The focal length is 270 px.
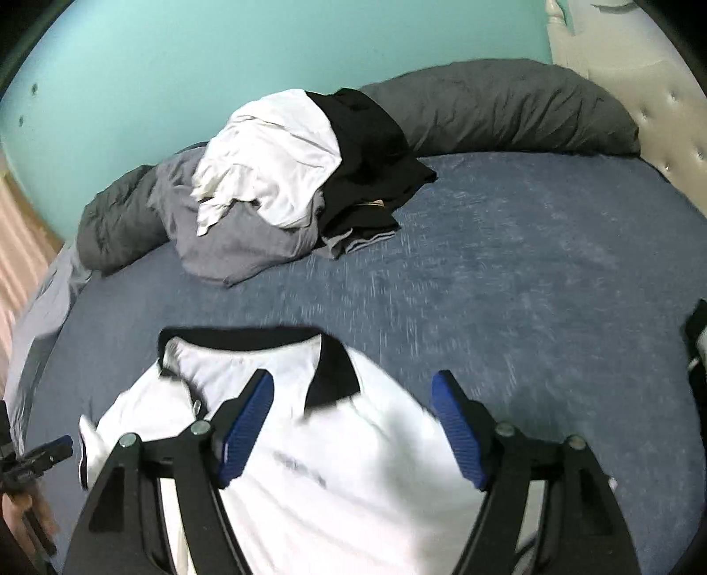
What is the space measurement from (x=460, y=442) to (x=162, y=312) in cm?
52.8

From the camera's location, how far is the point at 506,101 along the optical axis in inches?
14.33

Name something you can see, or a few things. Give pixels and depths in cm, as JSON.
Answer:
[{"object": "bolster", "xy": [508, 110], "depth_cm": 37.2}, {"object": "shirt", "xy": [353, 465], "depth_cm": 20.4}]

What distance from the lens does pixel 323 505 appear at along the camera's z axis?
7.29 inches

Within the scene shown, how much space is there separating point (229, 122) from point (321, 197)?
1.181ft

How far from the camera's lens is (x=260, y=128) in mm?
409

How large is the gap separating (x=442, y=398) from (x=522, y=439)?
4.0cm

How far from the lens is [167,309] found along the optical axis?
42.5 centimetres

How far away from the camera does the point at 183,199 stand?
0.481m

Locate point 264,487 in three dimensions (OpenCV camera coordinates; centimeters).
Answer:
(-8.4, 17.5, 20.5)

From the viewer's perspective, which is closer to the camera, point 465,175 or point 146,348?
point 146,348

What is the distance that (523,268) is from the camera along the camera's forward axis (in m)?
0.287

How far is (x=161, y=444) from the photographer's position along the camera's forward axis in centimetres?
6.6

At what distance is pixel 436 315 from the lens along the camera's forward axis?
286mm

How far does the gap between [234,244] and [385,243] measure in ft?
0.824

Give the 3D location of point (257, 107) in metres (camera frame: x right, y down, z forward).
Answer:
(-0.185, -0.383, 0.409)

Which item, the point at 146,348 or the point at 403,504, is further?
the point at 146,348
